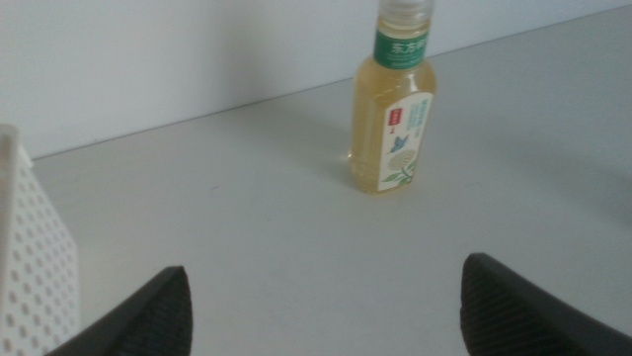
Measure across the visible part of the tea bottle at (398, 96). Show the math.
Actual size ≈ 6.3 cm
Endpoints: (354, 93), (433, 99)
Size in pixels = √((433 - 354)² + (99 - 93)²) = 79 px
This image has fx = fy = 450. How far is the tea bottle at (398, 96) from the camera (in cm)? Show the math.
Depth = focal length × actual size / size in pixels = 450 × 6.3 / 79 = 35.9 cm
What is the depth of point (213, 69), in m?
0.502
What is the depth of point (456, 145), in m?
0.494
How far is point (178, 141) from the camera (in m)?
0.523
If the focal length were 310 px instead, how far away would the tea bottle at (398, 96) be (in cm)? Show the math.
Depth = focal length × actual size / size in pixels = 310 × 6.3 / 79 = 24.7 cm
